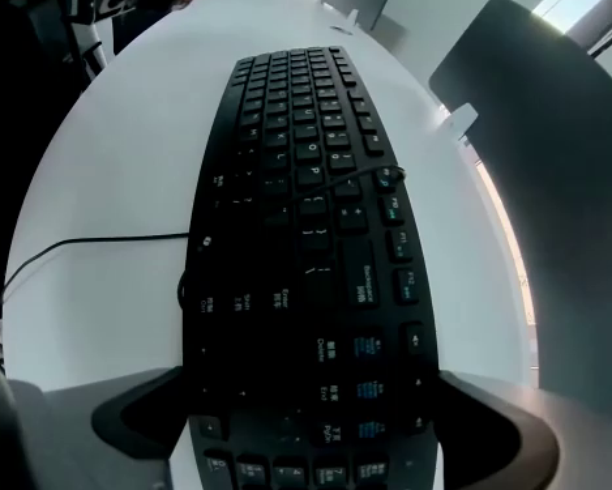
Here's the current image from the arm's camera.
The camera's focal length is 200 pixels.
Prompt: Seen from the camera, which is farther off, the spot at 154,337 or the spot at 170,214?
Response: spot at 170,214

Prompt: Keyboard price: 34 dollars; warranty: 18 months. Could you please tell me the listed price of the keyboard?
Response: 34 dollars

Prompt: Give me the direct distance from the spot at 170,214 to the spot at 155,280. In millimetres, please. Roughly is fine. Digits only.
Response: 46

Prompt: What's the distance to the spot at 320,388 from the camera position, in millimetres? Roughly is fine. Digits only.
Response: 78

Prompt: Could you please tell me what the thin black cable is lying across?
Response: The keyboard and white table

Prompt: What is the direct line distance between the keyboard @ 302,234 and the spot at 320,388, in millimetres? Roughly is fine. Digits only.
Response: 80

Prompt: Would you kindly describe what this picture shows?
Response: A black computer keyboard with a thin black cable lies on a white table, seen between the two dark-tipped jaws of a gripper.

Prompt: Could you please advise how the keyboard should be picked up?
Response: Grip it gently by its long edges, avoiding pressing the keys and keeping the cable from snagging.

